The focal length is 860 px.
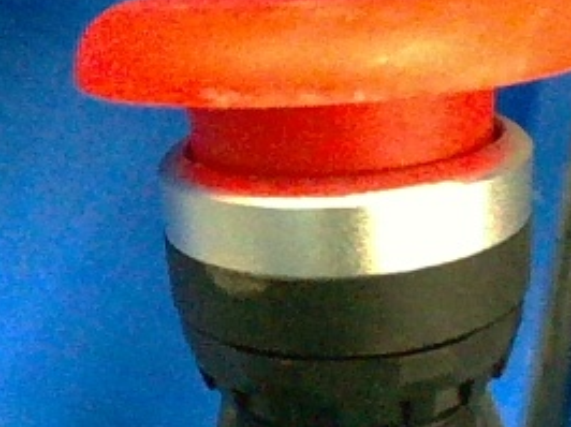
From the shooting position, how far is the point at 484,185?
6.7cm

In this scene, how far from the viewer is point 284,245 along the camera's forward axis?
0.214ft

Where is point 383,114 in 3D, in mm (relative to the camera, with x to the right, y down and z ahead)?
(7, -7, 65)

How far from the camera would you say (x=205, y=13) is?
64 millimetres

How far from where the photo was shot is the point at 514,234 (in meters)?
0.071

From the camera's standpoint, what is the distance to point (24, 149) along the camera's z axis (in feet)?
1.368

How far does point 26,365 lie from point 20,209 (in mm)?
80

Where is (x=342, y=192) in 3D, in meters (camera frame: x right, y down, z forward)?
(0.004, -0.001, 0.064)

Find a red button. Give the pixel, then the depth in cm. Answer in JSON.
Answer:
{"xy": [340, 41], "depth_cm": 6.1}

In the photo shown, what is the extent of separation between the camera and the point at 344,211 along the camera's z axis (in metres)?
0.064

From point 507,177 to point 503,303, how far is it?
0.011 metres

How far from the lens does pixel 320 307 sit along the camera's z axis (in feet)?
0.217

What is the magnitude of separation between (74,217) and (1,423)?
10.9 cm

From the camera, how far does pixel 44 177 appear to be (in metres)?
0.411

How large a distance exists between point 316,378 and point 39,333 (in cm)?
31.5
